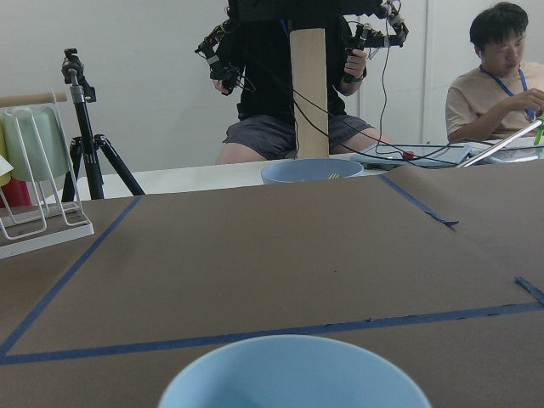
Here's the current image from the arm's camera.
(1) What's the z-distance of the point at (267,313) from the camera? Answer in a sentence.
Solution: It's roughly 0.308 metres from the lens.
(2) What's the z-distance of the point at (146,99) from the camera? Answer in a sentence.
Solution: It's roughly 2.359 metres from the lens.
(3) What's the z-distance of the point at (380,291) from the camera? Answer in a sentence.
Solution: It's roughly 0.325 metres from the lens.
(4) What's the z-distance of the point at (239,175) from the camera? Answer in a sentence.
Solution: It's roughly 1.165 metres from the lens.
